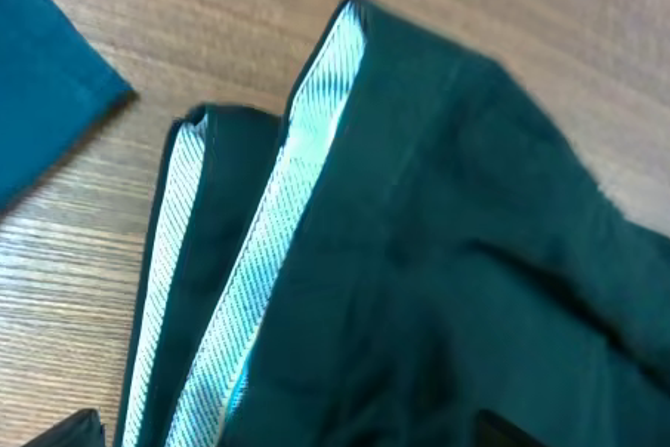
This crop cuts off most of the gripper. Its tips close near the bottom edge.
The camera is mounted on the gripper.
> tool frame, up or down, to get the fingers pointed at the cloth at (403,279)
down
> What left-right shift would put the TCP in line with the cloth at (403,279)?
right: 4.8 centimeters
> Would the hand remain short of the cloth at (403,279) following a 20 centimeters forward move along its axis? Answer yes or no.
no
